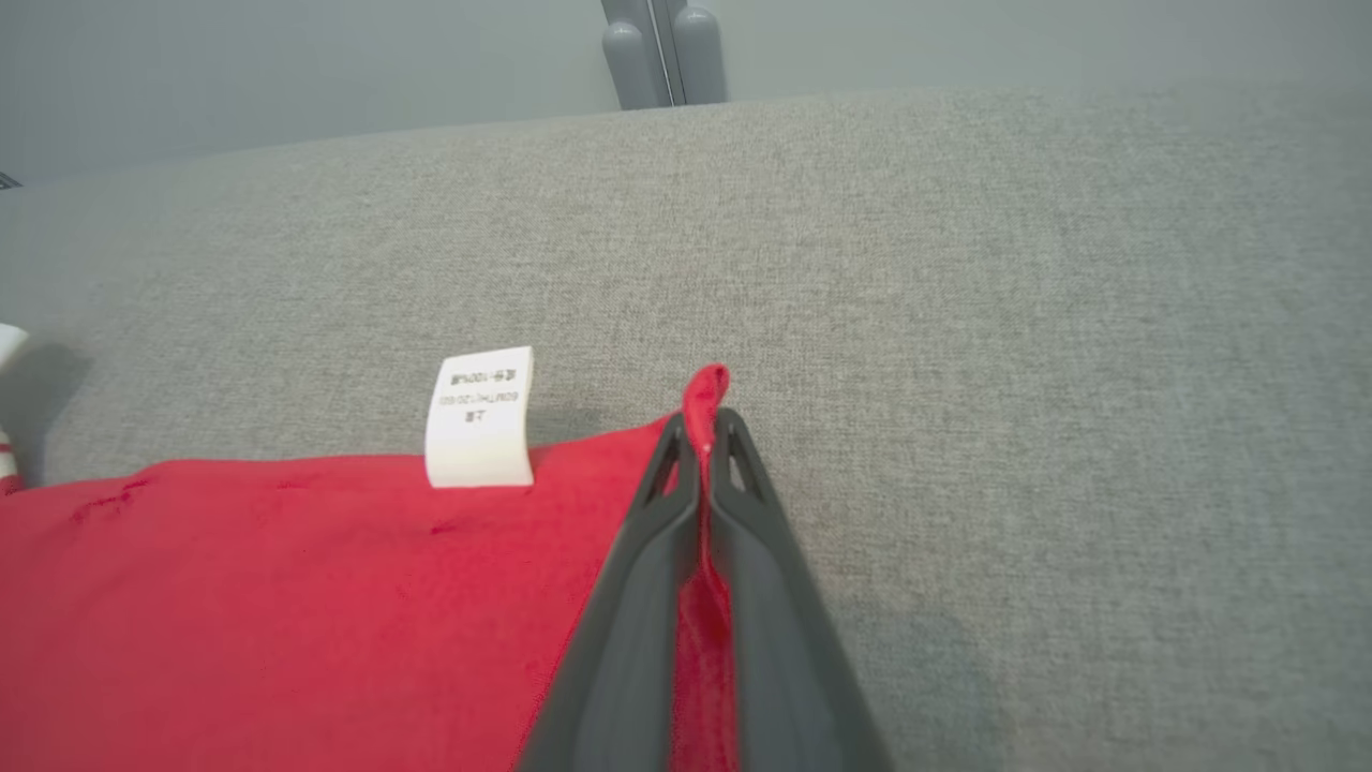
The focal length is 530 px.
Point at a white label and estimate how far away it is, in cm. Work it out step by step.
Pixel: (479, 418)
Endpoints: (478, 353), (478, 486)
Size in pixels = 486 - 353 = 133 px
Real size ≈ 3.2 cm
Depth = focal length * real size / size in pixels = 530 * 3.2 / 133 = 12.8 cm
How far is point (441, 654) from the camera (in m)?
0.120
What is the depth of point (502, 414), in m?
0.119
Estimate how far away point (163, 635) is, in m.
0.134
